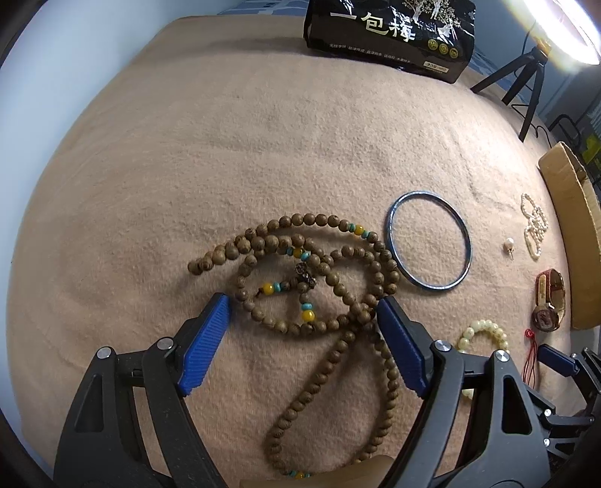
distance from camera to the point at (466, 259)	5.1 inches
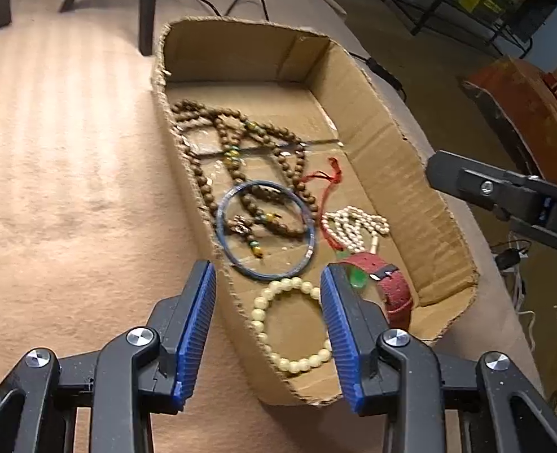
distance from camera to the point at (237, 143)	9.8 inches
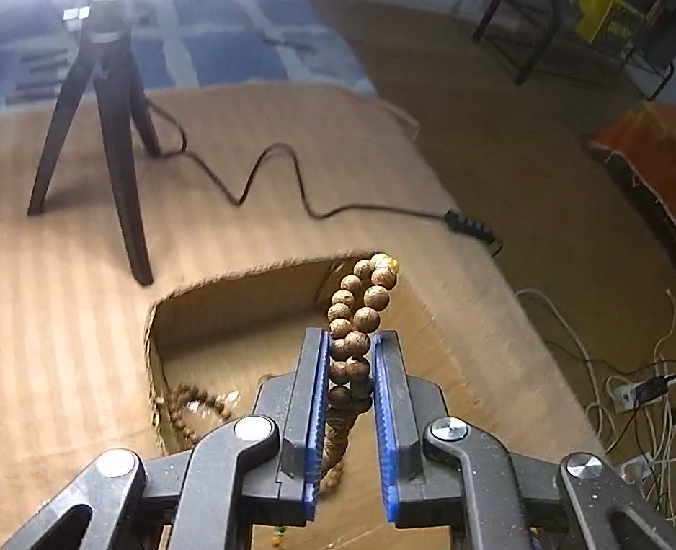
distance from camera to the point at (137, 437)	9.8 inches
